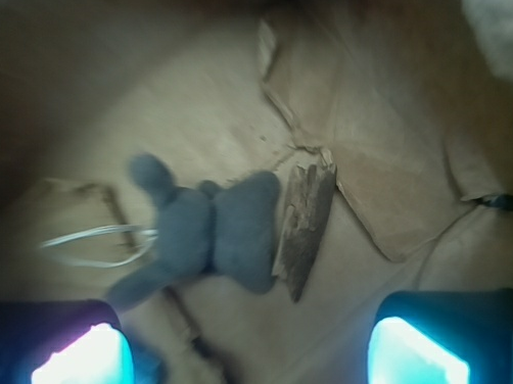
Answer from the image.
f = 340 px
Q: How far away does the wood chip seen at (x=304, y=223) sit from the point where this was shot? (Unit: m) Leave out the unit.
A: 0.164
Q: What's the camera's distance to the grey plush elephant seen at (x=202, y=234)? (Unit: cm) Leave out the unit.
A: 14.4
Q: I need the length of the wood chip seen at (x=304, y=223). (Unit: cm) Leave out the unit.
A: 7.6
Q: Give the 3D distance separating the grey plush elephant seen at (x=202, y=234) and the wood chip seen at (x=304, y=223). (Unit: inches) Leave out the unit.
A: 2.0
